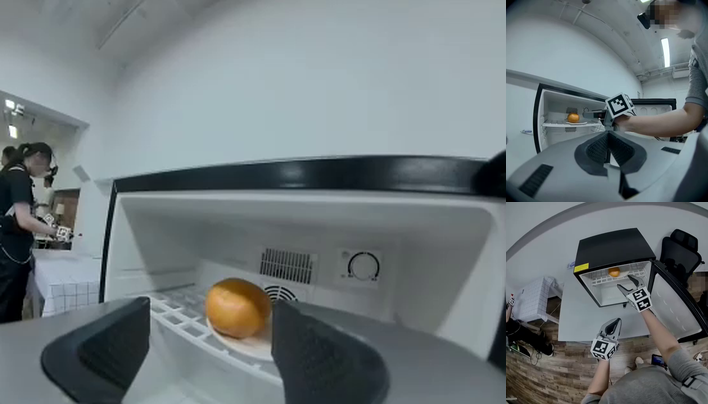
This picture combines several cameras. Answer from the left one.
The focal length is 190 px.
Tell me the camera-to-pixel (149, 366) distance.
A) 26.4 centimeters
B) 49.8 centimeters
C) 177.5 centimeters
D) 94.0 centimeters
A
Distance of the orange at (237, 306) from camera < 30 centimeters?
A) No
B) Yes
B
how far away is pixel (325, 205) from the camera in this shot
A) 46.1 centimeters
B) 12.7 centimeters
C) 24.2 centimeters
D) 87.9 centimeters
B
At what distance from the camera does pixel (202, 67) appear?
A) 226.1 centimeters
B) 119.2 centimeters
B
